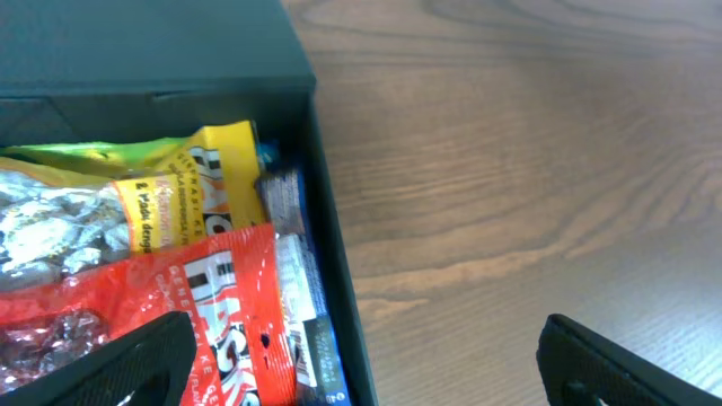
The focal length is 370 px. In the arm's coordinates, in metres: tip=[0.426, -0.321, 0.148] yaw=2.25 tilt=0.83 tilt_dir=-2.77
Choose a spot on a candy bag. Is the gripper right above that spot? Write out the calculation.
Candy bag: at (209, 280)
Going straight down, the gripper lands at: (302, 328)
Error right in the image ≈ -0.043 m
Error up in the image ≈ 0.019 m
Image right, in the arm's axes = (cos(yaw), sin(yaw)) = (cos(2.25), sin(2.25)) = (-0.628, 0.778)
Image up, in the arm's axes = (-sin(yaw), cos(yaw)) = (-0.778, -0.628)
Move = error right × image right + error up × image up = -0.043 × (-0.628, 0.778) + 0.019 × (-0.778, -0.628) = (0.012, -0.045) m
New position = tip + move = (0.426, -0.321) + (0.012, -0.045) = (0.438, -0.366) m
Length of the move = √(0.012² + (-0.045)²) = 0.047 m
Lined up (within 0.02 m)? 0.047 ≥ 0.02, so no
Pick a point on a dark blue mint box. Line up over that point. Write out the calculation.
Dark blue mint box: at (129, 71)
Going straight down, the gripper lands at: (302, 328)
Error right in the image ≈ -0.092 m
Error up in the image ≈ 0.114 m
Image right, in the arm's axes = (cos(yaw), sin(yaw)) = (cos(2.25), sin(2.25)) = (-0.628, 0.778)
Image up, in the arm's axes = (-sin(yaw), cos(yaw)) = (-0.778, -0.628)
Move = error right × image right + error up × image up = -0.092 × (-0.628, 0.778) + 0.114 × (-0.778, -0.628) = (-0.031, -0.143) m
New position = tip + move = (0.426, -0.321) + (-0.031, -0.143) = (0.395, -0.464) m
Length of the move = √((-0.031)² + (-0.143)²) = 0.146 m
Lined up before moving (within 0.02 m)? 0.146 ≥ 0.02, so no
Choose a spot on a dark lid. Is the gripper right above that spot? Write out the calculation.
Dark lid: at (81, 45)
Going straight down, the gripper lands at: (302, 328)
Error right in the image ≈ -0.118 m
Error up in the image ≈ 0.131 m
Image right, in the arm's axes = (cos(yaw), sin(yaw)) = (cos(2.25), sin(2.25)) = (-0.628, 0.778)
Image up, in the arm's axes = (-sin(yaw), cos(yaw)) = (-0.778, -0.628)
Move = error right × image right + error up × image up = -0.118 × (-0.628, 0.778) + 0.131 × (-0.778, -0.628) = (-0.028, -0.174) m
New position = tip + move = (0.426, -0.321) + (-0.028, -0.174) = (0.398, -0.495) m
Length of the move = √((-0.028)² + (-0.174)²) = 0.176 m
Lined up (within 0.02 m)? 0.176 ≥ 0.02, so no
